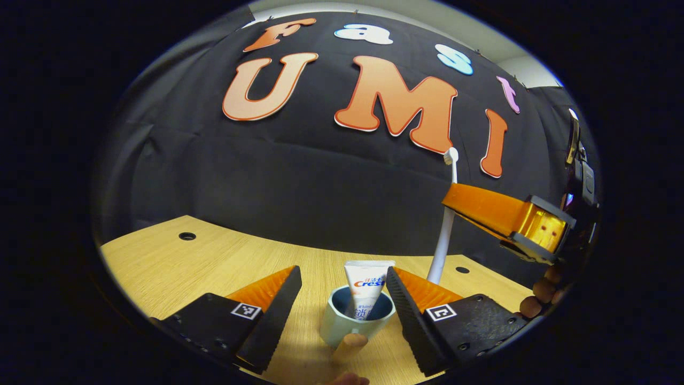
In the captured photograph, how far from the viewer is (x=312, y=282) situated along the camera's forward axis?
37.9 centimetres

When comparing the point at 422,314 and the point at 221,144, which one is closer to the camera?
the point at 422,314

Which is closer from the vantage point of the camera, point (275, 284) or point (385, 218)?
point (275, 284)

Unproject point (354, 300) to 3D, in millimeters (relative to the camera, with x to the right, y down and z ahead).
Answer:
(5, 100, 141)

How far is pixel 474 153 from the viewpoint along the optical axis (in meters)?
0.522

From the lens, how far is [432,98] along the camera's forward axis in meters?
0.455

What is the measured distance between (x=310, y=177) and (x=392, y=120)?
321mm

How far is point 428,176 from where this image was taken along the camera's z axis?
0.527 metres

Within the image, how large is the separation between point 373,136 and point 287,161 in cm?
27.1

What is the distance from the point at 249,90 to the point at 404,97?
21.46 inches

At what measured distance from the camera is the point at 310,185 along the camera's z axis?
0.520 metres

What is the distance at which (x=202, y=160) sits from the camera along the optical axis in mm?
472

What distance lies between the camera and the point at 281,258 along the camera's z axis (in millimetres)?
461

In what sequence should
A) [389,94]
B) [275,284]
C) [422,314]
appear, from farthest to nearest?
1. [389,94]
2. [275,284]
3. [422,314]

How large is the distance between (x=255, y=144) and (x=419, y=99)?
56.9cm

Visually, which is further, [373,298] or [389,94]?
[389,94]

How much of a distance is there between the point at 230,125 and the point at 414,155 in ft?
2.093

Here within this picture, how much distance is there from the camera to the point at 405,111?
46.3 cm

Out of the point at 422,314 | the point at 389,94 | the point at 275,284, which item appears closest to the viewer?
the point at 422,314

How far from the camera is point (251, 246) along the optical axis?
1.559ft

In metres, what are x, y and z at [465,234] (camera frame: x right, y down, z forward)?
(0.505, 0.143, 0.632)

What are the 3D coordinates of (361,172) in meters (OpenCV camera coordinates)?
(0.038, -0.110, 0.518)

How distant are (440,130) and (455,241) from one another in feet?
1.671
